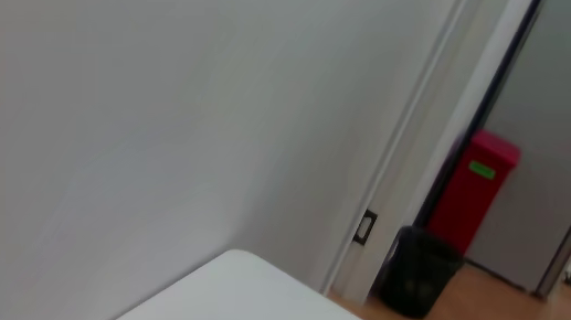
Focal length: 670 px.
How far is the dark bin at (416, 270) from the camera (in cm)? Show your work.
Real size ≈ 30.8 cm
Edges: (394, 309), (437, 237)
Size in the image = √((437 − 394)² + (309 − 237)²) = 84 px
Distance = focal length × real size ÷ size in the image = 670 × 30.8 ÷ 84 = 245.7 cm
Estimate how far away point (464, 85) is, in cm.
209.3
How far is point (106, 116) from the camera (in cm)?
42.2
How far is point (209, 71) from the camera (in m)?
0.517
